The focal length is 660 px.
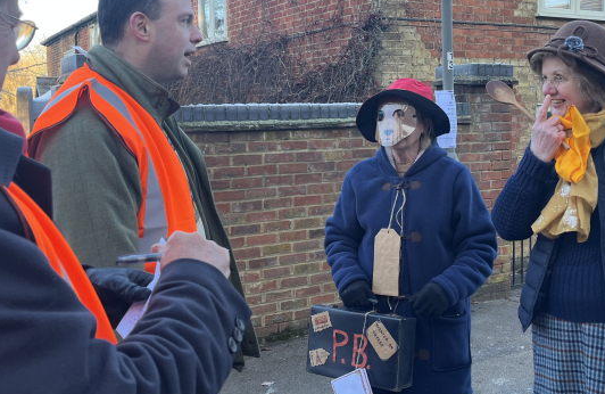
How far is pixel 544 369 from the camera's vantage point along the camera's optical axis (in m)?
2.58

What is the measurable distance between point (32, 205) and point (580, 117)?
1.98 m

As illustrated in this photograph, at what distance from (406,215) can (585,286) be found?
2.75 ft

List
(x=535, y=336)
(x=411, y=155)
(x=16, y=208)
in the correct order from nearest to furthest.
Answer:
(x=16, y=208) < (x=535, y=336) < (x=411, y=155)

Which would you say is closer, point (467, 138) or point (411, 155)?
point (411, 155)

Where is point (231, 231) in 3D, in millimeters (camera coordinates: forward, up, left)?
(5332, -273, 563)

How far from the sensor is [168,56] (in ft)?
7.86

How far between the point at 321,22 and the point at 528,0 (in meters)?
3.00

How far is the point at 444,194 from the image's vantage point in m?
2.97

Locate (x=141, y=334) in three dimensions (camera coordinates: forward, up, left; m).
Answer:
(1.13, -0.23, 0.27)

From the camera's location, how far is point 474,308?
624 cm

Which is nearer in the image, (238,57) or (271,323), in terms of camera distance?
(271,323)

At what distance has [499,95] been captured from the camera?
128 inches

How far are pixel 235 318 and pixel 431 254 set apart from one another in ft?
5.98

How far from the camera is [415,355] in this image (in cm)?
287

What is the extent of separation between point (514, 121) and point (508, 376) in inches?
198

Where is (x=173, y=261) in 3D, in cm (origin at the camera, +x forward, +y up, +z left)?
(125, -12, 24)

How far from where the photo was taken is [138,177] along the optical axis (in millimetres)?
2084

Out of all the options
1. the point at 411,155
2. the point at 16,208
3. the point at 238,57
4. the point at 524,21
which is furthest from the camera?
the point at 238,57

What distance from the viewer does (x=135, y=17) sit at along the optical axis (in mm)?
2343

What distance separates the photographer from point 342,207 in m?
3.22

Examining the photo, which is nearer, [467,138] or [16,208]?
[16,208]

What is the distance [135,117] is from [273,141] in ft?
10.9
